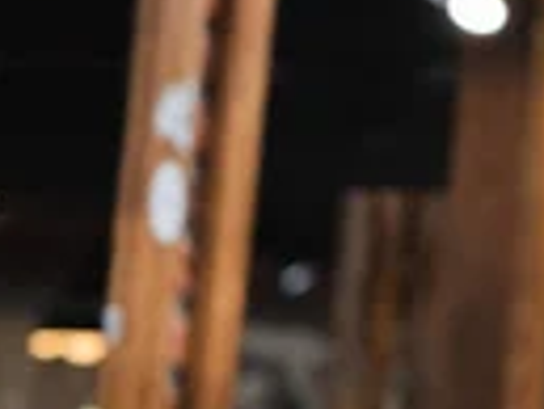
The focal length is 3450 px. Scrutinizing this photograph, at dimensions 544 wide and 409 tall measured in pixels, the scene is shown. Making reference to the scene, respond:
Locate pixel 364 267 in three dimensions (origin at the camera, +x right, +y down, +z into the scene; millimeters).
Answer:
(155, 106, 5849)

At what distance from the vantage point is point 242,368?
503 cm

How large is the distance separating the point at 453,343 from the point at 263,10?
6.12 ft

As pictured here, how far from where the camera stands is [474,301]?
20.0 feet

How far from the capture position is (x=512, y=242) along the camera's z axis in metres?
6.13

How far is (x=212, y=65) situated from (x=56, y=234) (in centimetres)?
40

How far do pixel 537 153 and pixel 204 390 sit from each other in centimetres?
186

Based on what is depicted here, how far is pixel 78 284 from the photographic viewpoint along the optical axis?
15.2ft

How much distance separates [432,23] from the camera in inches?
222

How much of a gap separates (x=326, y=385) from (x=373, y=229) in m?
0.40

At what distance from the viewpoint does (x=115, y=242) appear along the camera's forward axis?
13.9 ft

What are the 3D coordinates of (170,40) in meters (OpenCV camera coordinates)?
(-0.12, -0.20, 4.15)

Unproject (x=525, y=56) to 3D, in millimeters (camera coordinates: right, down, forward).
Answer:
(435, -255, 6053)

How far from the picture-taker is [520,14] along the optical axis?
6.00m

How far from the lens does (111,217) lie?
13.9 feet

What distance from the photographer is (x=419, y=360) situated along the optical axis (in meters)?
5.99

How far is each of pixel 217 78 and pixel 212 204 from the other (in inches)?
6.2
